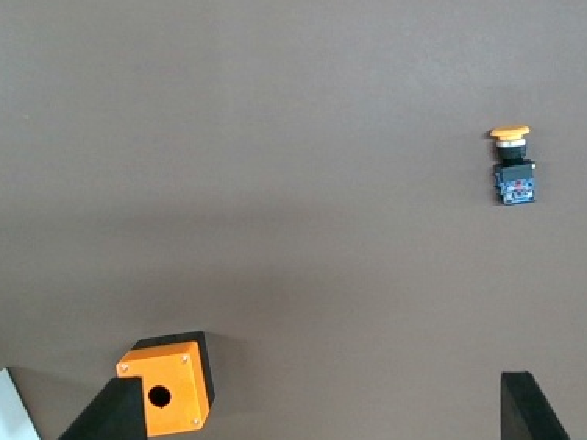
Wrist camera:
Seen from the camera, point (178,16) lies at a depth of 0.61m.
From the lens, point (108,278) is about 0.66m away.
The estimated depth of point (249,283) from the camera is 0.65m.
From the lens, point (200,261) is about 0.65m away.
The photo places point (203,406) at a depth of 0.62m.
